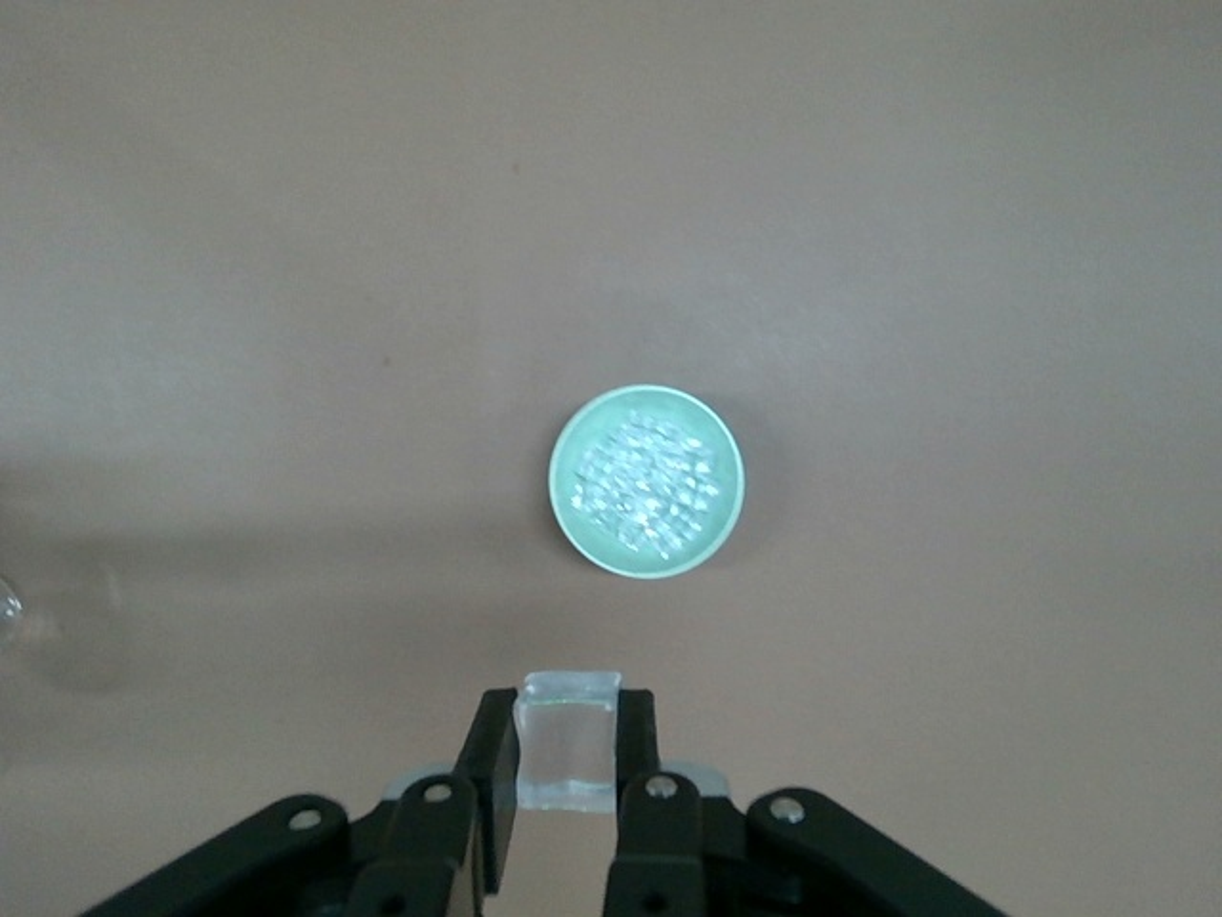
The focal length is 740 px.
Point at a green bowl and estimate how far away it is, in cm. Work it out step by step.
Pixel: (592, 447)
Endpoints: (550, 481), (743, 481)
Size in pixels = 743 − 550 = 193 px
Physical size ≈ 13.7 cm
Depth = focal length × physical size ÷ size in pixels = 740 × 13.7 ÷ 193 = 52.5 cm
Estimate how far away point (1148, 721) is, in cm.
57.4
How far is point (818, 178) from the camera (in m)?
0.552
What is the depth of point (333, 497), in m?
0.575
